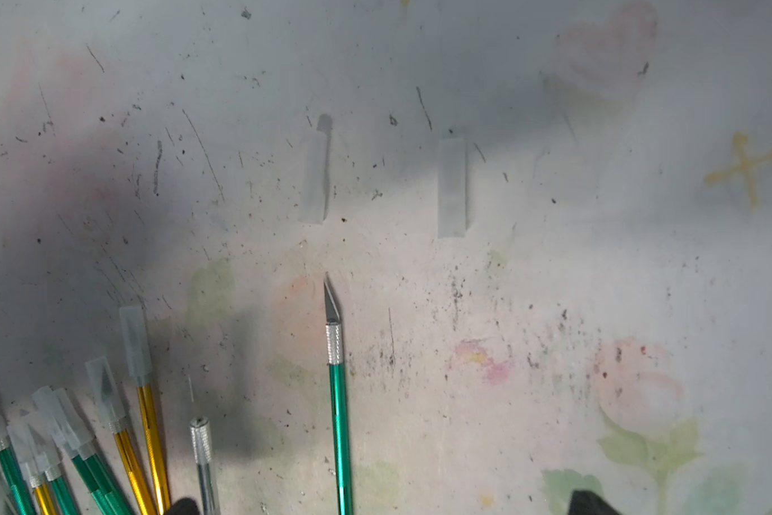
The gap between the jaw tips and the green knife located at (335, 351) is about 11.4 cm.
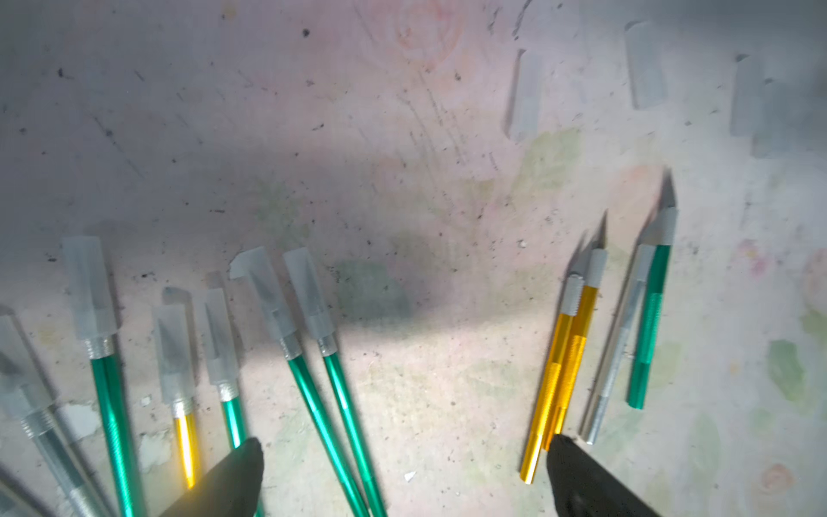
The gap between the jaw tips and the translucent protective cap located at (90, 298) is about 14.2 cm.
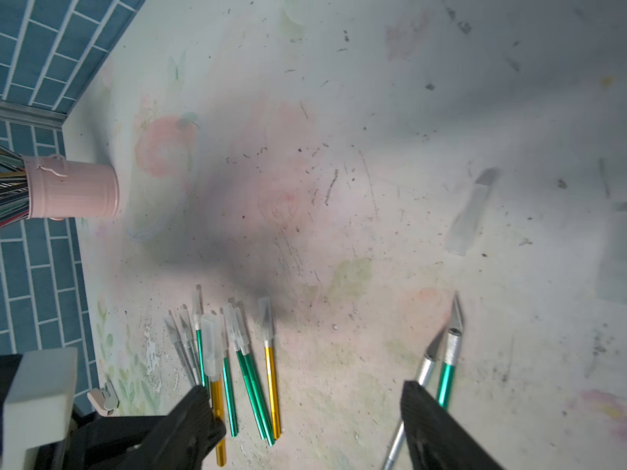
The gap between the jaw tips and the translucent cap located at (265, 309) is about 18.2 cm.
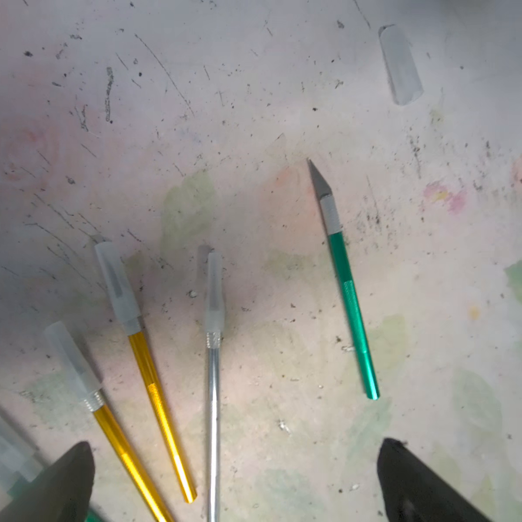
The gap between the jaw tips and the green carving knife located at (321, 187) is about 12.9 cm.
